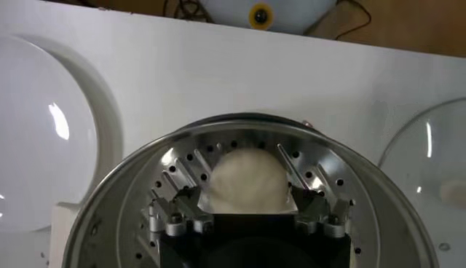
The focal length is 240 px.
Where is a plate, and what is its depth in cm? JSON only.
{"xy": [49, 134], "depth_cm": 40.1}
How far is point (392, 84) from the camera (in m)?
0.379
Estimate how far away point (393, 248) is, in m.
0.226
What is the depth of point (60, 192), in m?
0.405
